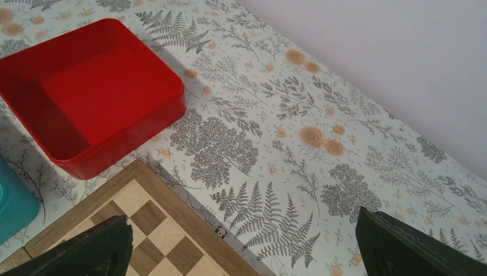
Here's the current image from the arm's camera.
Compute the distance between the fingertips and the board near (180, 248). I need it in cm. Answer in JSON.
=> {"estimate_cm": 21.6}
Compute the distance between the fingertips and the red box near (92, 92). I need it in cm. Answer in JSON.
=> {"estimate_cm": 38.2}
